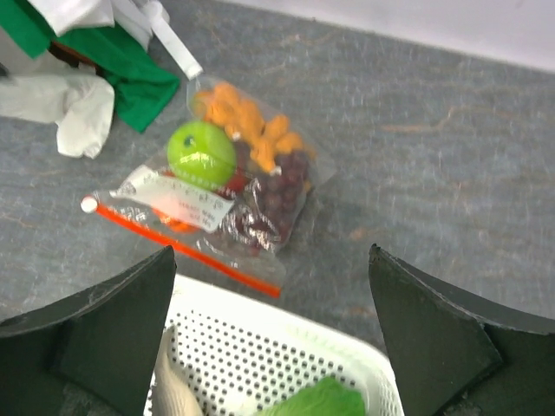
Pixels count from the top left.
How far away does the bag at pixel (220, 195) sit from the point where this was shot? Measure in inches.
15.5
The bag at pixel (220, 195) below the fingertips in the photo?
no
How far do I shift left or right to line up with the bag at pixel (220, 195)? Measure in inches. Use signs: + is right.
-2.4
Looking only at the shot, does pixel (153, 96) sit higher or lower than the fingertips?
higher
